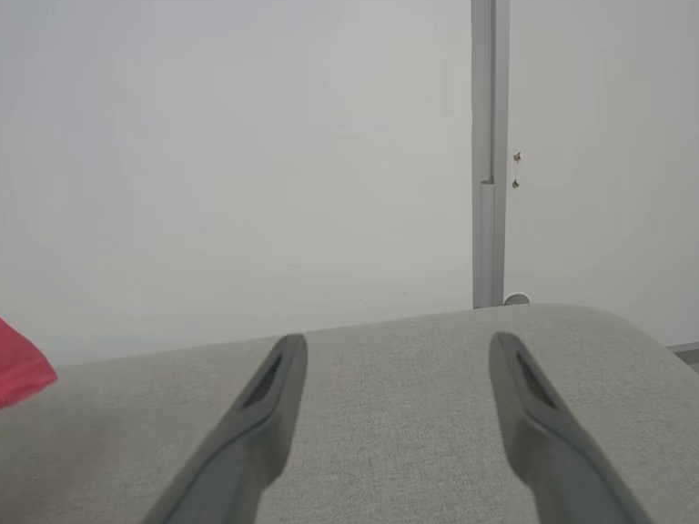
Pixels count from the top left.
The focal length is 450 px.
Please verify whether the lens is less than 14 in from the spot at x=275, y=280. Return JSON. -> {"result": false}
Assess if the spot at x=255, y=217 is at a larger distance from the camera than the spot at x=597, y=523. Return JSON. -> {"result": true}
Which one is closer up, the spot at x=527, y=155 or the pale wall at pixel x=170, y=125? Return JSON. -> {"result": "pale wall at pixel x=170, y=125"}
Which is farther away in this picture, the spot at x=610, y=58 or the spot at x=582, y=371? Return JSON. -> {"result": "spot at x=610, y=58"}
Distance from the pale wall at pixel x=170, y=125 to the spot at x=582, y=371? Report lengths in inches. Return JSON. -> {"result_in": 20.3}
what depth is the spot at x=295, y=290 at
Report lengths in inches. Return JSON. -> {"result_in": 25.2}
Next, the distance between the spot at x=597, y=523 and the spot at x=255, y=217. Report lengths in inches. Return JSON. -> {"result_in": 22.5}
